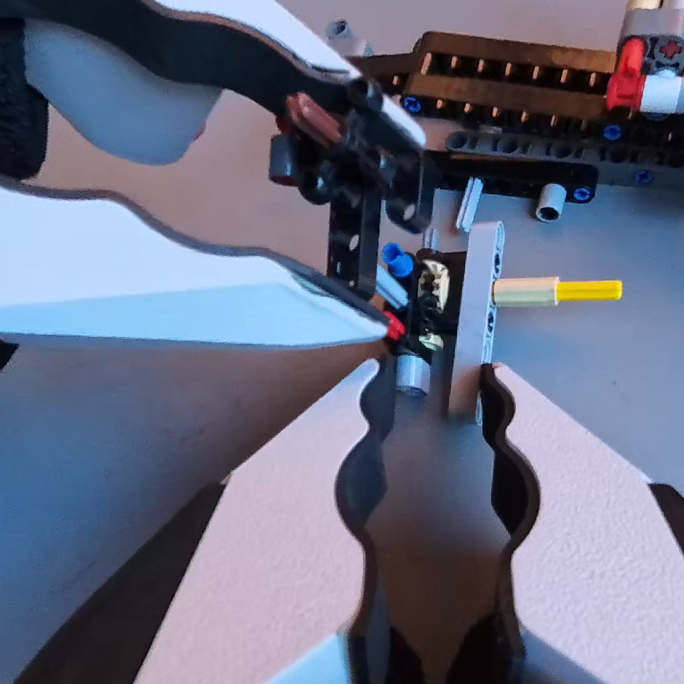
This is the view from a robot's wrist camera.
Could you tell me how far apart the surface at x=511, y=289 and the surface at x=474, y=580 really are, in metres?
0.074 m.
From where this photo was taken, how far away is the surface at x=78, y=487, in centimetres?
18.5 cm.
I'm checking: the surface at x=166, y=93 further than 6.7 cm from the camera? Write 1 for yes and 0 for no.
1
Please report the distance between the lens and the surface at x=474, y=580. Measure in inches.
5.3 in.
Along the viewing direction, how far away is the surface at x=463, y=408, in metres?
0.144 m.
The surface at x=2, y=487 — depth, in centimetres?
19.3 cm.
